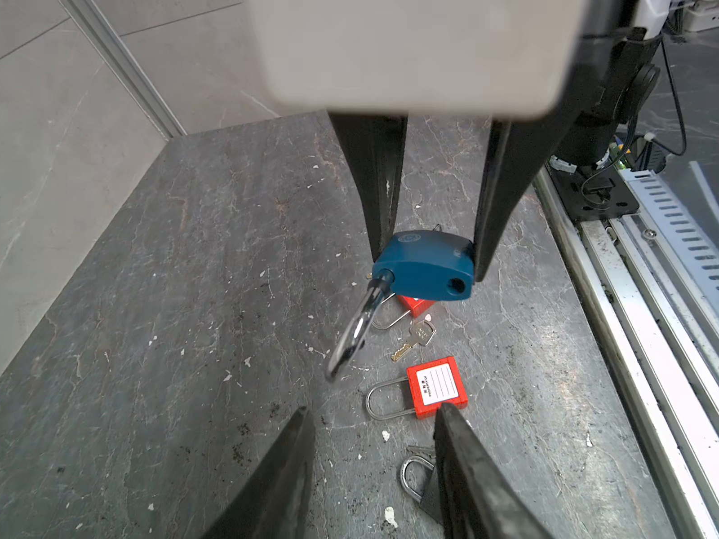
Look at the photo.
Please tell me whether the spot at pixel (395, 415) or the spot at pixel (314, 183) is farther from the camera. the spot at pixel (314, 183)
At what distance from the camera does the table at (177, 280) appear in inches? 17.5 inches
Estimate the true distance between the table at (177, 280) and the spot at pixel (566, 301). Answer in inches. 19.3 inches
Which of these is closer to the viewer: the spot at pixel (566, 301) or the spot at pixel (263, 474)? the spot at pixel (263, 474)
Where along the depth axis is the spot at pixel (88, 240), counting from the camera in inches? 21.6 inches
